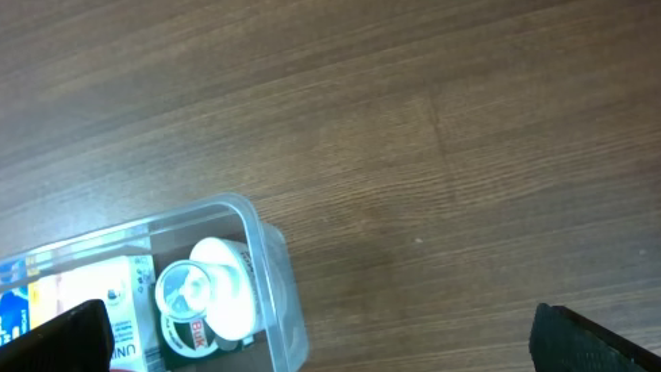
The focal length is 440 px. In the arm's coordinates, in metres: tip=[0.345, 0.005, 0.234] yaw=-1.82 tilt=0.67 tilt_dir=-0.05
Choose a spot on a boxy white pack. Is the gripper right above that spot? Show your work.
Boxy white pack: pixel (115, 280)
Where the gripper would land: (384, 282)
Gap right in the image ≈ -0.197 m
Gap up in the image ≈ 0.000 m
Image right, in the arm's axes = (cos(yaw), sin(yaw)) = (cos(-1.82), sin(-1.82)) = (-0.247, -0.969)
Image up, in the arm's axes = (-sin(yaw), cos(yaw)) = (0.969, -0.247)
Move = gap right × image right + gap up × image up = -0.197 × (-0.247, -0.969) + 0.000 × (0.969, -0.247) = (0.049, 0.191) m
Goal = tip + move = (0.345, 0.005) + (0.049, 0.191) = (0.394, 0.196) m
Distance to move = √(0.049² + 0.191²) = 0.197 m
Lined up (within 0.02 m)? 0.197 ≥ 0.02, so no
